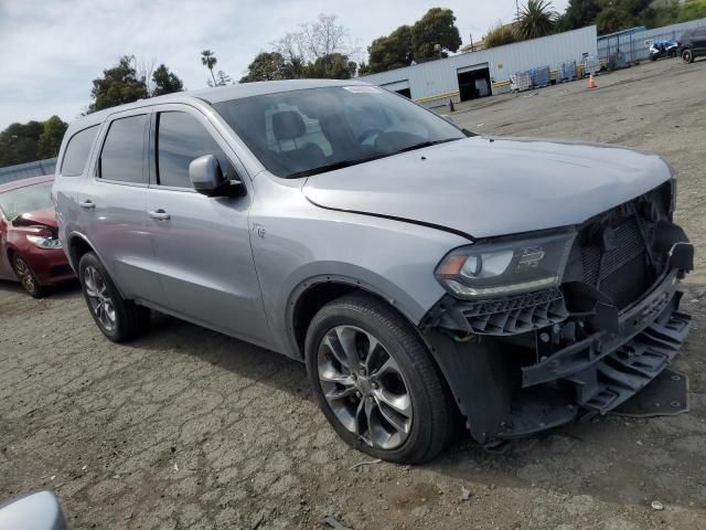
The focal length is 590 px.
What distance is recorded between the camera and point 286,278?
2.92 m

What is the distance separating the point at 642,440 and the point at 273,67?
221 feet

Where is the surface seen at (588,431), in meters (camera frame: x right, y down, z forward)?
(1.11, 0.78, 2.78)

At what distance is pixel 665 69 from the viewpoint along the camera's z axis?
101 feet

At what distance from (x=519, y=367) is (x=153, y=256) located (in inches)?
103

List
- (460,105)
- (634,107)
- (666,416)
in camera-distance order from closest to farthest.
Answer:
1. (666,416)
2. (634,107)
3. (460,105)

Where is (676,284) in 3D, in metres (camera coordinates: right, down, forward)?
(1.68, 0.10, 3.08)

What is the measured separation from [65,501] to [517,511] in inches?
90.5

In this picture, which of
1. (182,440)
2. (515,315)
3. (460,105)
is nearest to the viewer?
(515,315)

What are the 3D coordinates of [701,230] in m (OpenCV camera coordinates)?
(3.03, -0.30, 5.15)

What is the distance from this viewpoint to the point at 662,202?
3094mm

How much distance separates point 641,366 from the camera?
107 inches

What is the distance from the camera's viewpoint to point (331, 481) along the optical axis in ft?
9.19

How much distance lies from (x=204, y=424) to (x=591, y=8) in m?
88.4

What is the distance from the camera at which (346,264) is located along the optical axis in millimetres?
2586

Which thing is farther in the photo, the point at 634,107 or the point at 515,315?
the point at 634,107

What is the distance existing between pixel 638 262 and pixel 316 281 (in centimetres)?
162

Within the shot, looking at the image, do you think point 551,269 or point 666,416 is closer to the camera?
point 551,269

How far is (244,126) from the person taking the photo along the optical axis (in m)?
3.39

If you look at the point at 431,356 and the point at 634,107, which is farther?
the point at 634,107

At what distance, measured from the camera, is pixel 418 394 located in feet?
8.20

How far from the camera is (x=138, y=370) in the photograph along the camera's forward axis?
15.1 feet

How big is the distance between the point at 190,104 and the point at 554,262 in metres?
2.47
